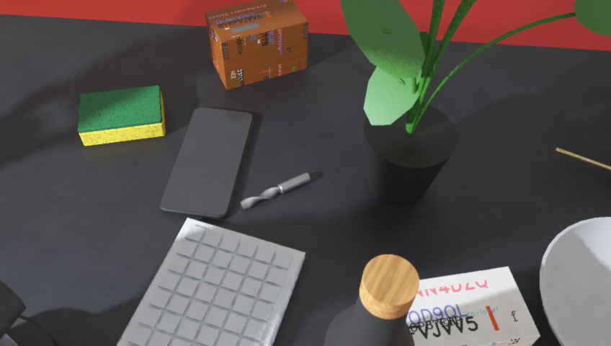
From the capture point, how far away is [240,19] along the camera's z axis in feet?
2.233

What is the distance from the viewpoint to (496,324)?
444 mm

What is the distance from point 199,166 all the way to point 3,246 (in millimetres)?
216

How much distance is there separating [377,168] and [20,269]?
1.223 ft

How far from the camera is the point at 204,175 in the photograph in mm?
612

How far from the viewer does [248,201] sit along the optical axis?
0.591 meters

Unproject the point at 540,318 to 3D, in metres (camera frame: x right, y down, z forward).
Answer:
(0.227, 0.141, 0.524)

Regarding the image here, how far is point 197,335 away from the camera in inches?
19.23

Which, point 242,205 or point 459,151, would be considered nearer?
point 242,205

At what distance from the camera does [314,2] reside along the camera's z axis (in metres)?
2.245

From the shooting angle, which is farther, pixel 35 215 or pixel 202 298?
pixel 35 215

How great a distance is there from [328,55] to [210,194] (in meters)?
0.287

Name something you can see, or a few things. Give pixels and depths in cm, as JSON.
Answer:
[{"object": "sponge", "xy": [121, 115], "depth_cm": 63.8}, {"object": "box", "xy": [257, 41], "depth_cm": 67.3}]

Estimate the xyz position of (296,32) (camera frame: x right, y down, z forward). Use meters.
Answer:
(-0.011, -0.178, 0.688)

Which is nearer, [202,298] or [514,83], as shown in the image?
[202,298]

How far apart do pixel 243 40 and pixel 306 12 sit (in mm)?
1615

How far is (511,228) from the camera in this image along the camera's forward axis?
0.588m

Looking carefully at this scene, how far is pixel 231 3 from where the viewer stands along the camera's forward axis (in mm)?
2225
